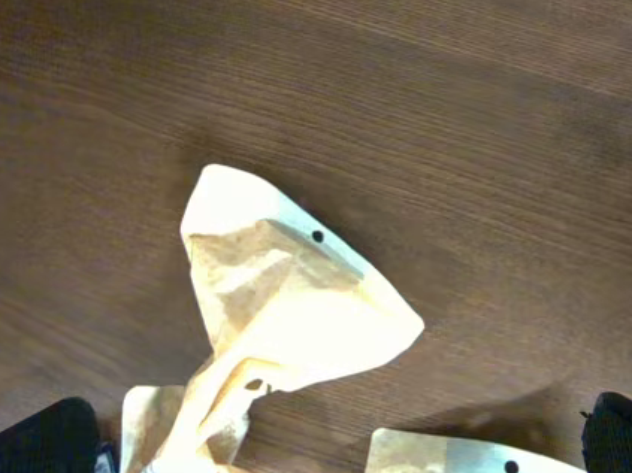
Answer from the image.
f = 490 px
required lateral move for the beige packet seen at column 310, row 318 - left
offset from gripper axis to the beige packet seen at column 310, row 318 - left by 2 cm, down by 7 cm
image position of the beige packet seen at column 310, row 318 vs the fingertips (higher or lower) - higher
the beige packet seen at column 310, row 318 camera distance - 25 cm
